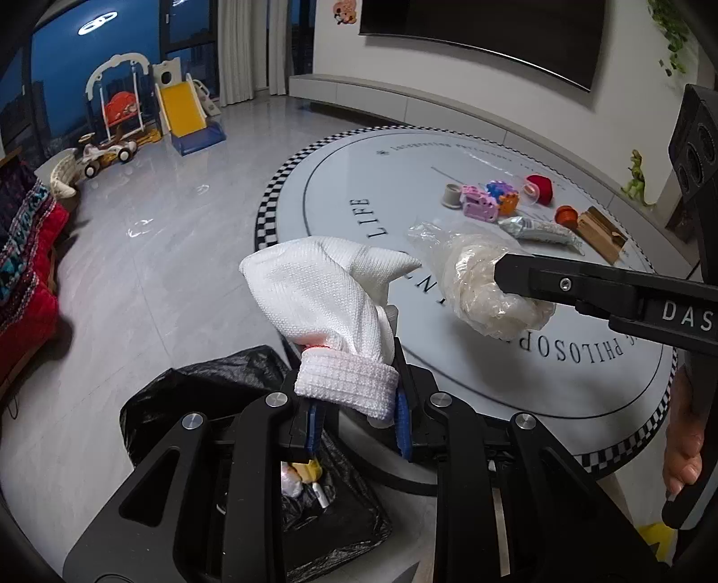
[request] Looking at this photo, is the white sock at (323, 292) or the open black trash bag at (202, 381) farther from where the picture was taken?
[reply] The open black trash bag.
[request] What distance is pixel (458, 389) from the camera at? Roughly is fine. Don't use digits.
[reply] One hundred eighty-seven millimetres.
[request] Estimate the camera's range to pixel (324, 311). Roughly is fine. Don't use digits.
[reply] Eighty-nine millimetres.
